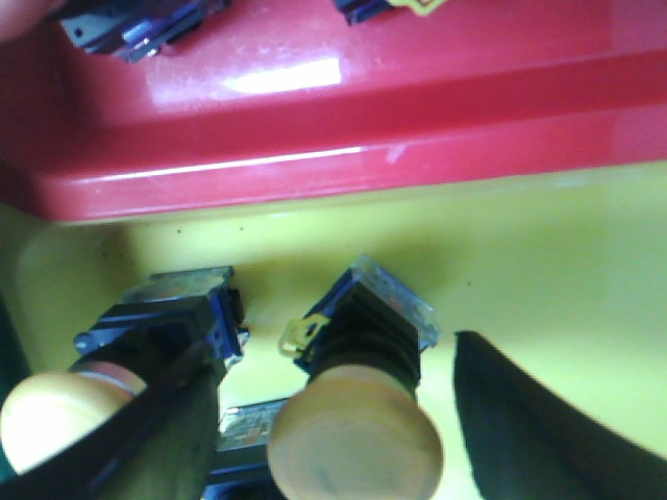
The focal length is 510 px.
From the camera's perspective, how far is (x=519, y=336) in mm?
176

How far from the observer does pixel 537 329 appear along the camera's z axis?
0.573 feet

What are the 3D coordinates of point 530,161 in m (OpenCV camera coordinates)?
(0.049, -0.019, 0.127)

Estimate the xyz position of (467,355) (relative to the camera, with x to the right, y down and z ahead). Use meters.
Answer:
(0.028, 0.024, 0.105)

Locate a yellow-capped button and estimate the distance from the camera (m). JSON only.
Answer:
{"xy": [356, 422], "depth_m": 0.105}

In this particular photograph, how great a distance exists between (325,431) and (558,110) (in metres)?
0.093

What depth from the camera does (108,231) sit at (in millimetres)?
184

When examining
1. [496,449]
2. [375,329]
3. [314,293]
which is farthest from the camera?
[314,293]

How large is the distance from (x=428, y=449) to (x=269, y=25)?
12.3 centimetres

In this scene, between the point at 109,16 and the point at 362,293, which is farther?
the point at 362,293

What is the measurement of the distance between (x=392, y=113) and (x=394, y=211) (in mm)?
37

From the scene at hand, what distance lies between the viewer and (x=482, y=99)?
0.455 feet

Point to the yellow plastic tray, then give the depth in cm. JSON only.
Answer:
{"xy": [542, 271], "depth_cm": 16.8}

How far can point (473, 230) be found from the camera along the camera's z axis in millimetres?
167

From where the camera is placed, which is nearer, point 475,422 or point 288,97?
point 475,422

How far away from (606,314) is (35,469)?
164 mm

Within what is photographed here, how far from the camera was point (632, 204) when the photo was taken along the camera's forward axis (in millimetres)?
158

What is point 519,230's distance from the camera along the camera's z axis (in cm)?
16.5

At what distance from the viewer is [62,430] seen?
11.5 cm
